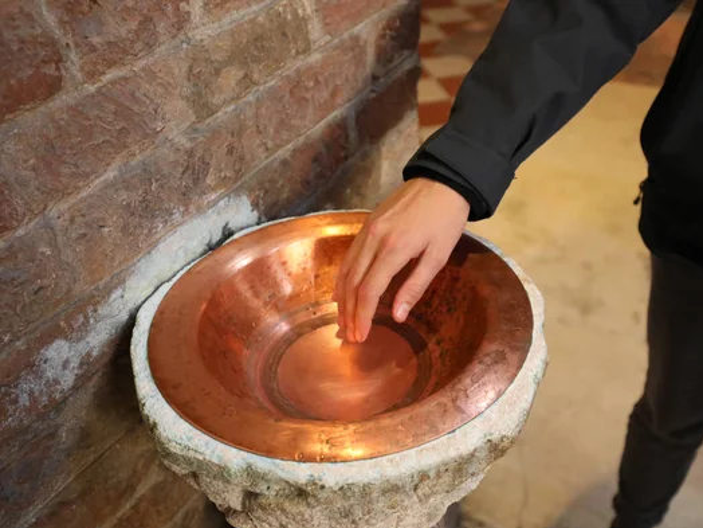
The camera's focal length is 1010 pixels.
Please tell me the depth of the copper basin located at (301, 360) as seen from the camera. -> The camera is separated from the copper basin located at (301, 360) by 99.1 cm.
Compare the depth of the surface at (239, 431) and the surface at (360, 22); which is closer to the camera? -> Checking the surface at (239, 431) against the surface at (360, 22), the one with less depth is the surface at (239, 431).
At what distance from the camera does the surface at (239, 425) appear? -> The camera is separated from the surface at (239, 425) by 82.2 cm.
